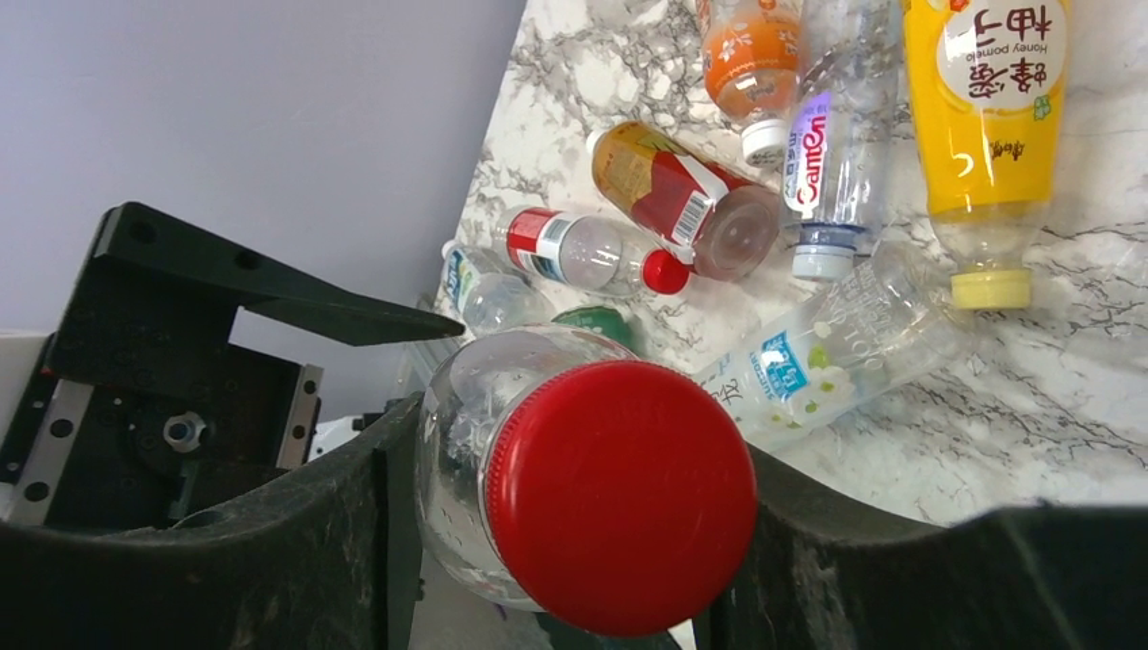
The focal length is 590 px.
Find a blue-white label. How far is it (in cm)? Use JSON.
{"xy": [775, 364], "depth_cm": 31.3}
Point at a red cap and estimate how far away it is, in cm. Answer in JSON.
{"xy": [619, 473], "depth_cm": 7.4}
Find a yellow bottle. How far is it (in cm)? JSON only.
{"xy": [986, 46], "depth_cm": 24.7}
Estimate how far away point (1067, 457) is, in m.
0.26
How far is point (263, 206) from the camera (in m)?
0.69
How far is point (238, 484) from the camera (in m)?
0.22
